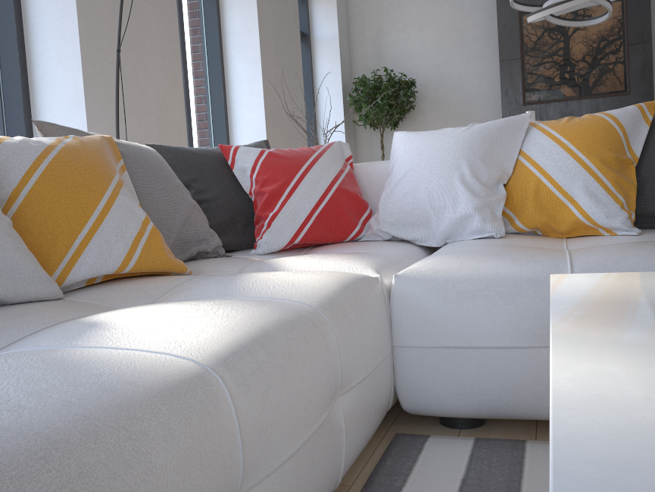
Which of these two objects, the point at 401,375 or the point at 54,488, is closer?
the point at 54,488

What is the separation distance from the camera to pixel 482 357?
61.1 inches

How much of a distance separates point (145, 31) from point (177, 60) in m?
0.36

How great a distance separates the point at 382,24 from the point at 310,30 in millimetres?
876

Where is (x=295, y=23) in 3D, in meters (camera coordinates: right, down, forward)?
(-0.30, -2.10, 6.34)

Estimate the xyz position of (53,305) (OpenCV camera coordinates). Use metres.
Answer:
(-0.52, 0.11, 1.28)

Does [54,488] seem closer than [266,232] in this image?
Yes

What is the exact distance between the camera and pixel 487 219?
208 cm

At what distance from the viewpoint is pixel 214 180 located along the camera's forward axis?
237cm

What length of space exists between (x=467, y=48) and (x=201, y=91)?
3.54m

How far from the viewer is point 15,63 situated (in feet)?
11.3

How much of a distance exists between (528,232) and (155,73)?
107 inches

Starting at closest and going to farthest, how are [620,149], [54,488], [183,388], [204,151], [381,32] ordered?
[54,488]
[183,388]
[620,149]
[204,151]
[381,32]

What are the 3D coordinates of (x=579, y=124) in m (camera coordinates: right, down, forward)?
(0.80, -0.38, 2.12)

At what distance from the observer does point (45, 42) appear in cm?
344

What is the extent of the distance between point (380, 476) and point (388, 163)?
1405mm

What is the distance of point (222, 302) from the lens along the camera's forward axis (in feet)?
3.84

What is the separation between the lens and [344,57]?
25.7 ft

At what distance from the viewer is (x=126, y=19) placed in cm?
376

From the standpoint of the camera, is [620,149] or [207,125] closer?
[620,149]

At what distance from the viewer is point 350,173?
2.47 meters

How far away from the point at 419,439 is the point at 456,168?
93 centimetres

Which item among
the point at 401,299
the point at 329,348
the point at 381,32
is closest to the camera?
the point at 329,348
